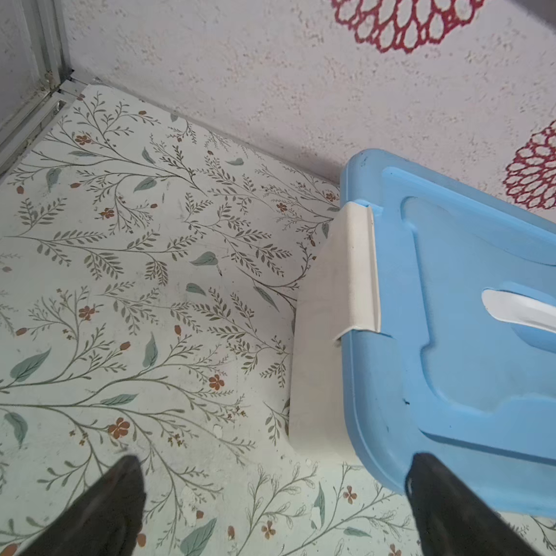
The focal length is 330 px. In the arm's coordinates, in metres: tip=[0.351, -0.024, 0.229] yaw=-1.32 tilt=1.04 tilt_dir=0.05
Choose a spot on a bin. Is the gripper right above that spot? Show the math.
Bin: at (524, 351)
Going straight down, the gripper lands at: (192, 489)
Gap right in the image ≈ 0.200 m
Gap up in the image ≈ 0.076 m
Image right, in the arm's axes = (cos(yaw), sin(yaw)) = (cos(-1.32), sin(-1.32)) = (0.248, -0.969)
Image up, in the arm's axes = (-sin(yaw), cos(yaw)) = (0.969, 0.248)
Move = gap right × image right + gap up × image up = 0.200 × (0.248, -0.969) + 0.076 × (0.969, 0.248) = (0.123, -0.175) m
New position = tip + move = (0.351, -0.024) + (0.123, -0.175) = (0.474, -0.199) m
Length of the move = √(0.123² + (-0.175)²) = 0.214 m
Lined up (within 0.02 m)? 0.214 ≥ 0.02, so no
